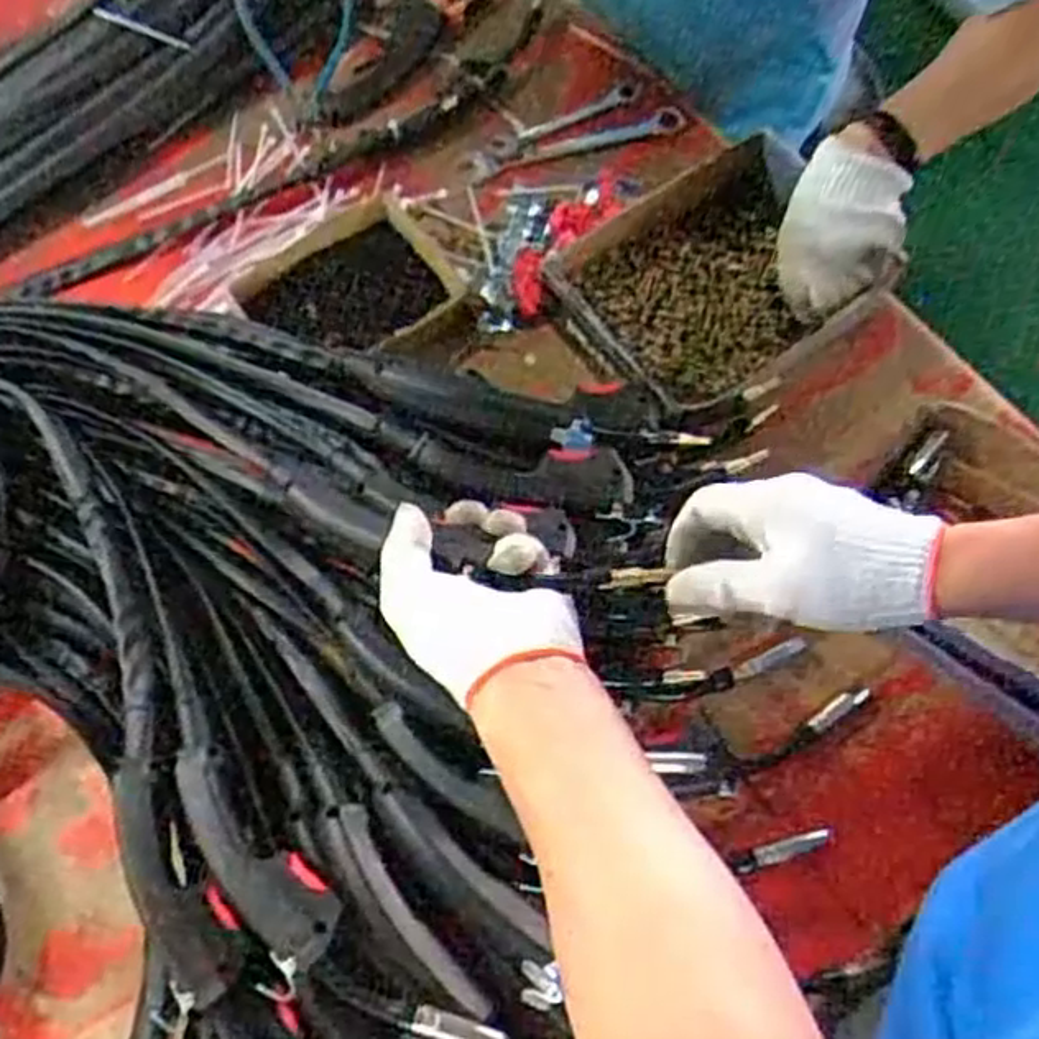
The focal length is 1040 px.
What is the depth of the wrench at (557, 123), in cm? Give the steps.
Opposite edges: (490, 152), (640, 86)
Physical size across the line of sight ≈ 16.0 cm
Size in the image = √((640 − 490)² + (152 − 86)²) = 164 px
Distance from the camera = focal length × physical size ÷ size in the image = 1040 × 16.0 ÷ 164 = 101.5 cm
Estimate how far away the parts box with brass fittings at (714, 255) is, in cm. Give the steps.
Opposite edges: (572, 340), (802, 161)
Physical size across the line of sight ≈ 24.8 cm
Size in the image = √((802 − 572)² + (340 − 161)²) = 291 px
Distance from the camera = focal length × physical size ÷ size in the image = 1040 × 24.8 ÷ 291 = 88.6 cm
